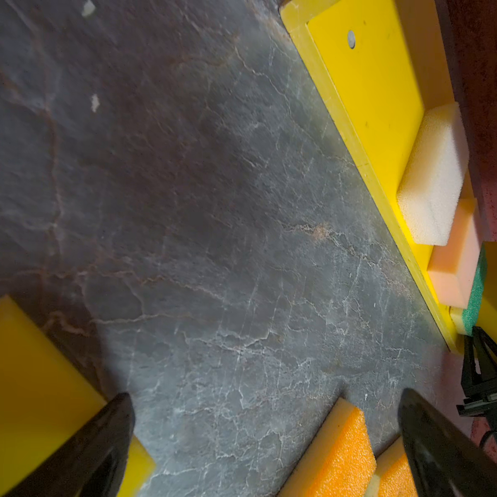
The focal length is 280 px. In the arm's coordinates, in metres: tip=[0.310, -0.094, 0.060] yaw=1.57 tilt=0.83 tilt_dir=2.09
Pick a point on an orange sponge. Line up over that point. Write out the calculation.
Orange sponge: pixel (334, 470)
Where the gripper would land: (187, 355)
Error right in the image ≈ 0.094 m
Error up in the image ≈ -0.100 m
Image right, in the arm's axes = (cos(yaw), sin(yaw)) = (cos(1.57), sin(1.57)) = (0.001, 1.000)
Image up, in the arm's axes = (-sin(yaw), cos(yaw)) = (-1.000, 0.001)
Move = error right · image right + error up · image up = 0.094 · (0.001, 1.000) + (-0.100) · (-1.000, 0.001) = (0.100, 0.094) m
New position = tip + move = (0.310, -0.094) + (0.100, 0.094) = (0.410, 0.000) m
Distance to move = √(0.100² + 0.094²) = 0.137 m
Already lined up (within 0.02 m)? 0.137 ≥ 0.02, so no
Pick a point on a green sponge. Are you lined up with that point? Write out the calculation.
Green sponge: pixel (466, 325)
Where the gripper would land: (187, 355)
Error right in the image ≈ 0.405 m
Error up in the image ≈ -0.080 m, after correcting for the viewing angle (in raw pixels, the point is above the landing spot)
Image right, in the arm's axes = (cos(yaw), sin(yaw)) = (cos(1.57), sin(1.57)) = (0.001, 1.000)
Image up, in the arm's axes = (-sin(yaw), cos(yaw)) = (-1.000, 0.001)
Move = error right · image right + error up · image up = 0.405 · (0.001, 1.000) + (-0.080) · (-1.000, 0.001) = (0.080, 0.405) m
New position = tip + move = (0.310, -0.094) + (0.080, 0.405) = (0.390, 0.311) m
Distance to move = √(0.080² + 0.405²) = 0.413 m
Lined up (within 0.02 m)? 0.413 ≥ 0.02, so no
